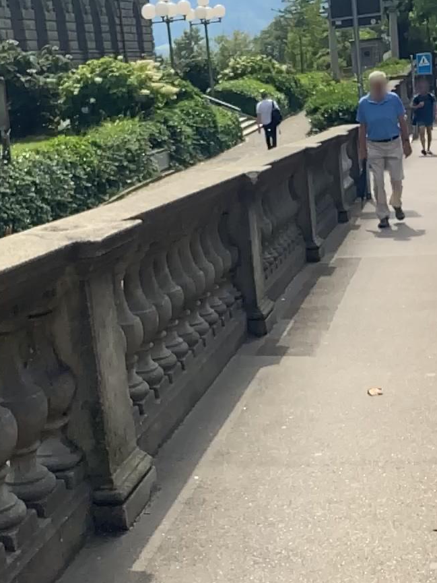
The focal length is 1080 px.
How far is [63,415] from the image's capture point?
3.62 meters

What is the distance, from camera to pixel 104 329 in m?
3.79

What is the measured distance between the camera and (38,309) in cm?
349

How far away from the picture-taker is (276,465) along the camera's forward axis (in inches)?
170

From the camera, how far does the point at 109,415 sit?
383 centimetres
